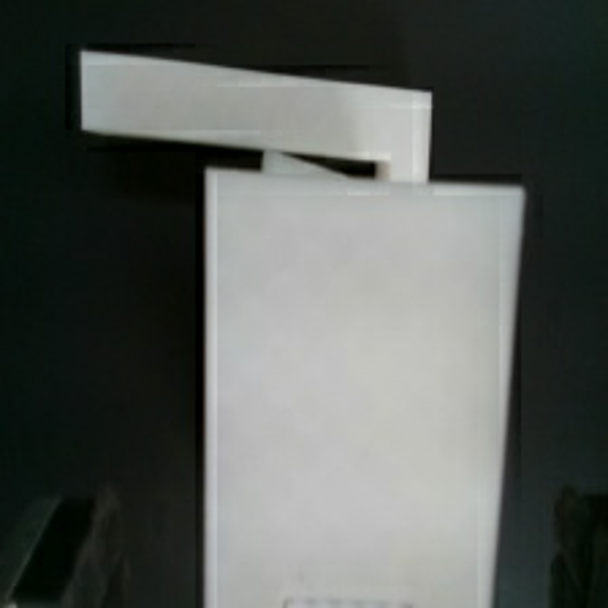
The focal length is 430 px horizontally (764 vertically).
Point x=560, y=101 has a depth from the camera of 25.9 cm.
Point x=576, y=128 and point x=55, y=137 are 30.0 cm apart.
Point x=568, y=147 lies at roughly 26.2 cm from the camera.
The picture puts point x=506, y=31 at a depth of 25.1 cm.
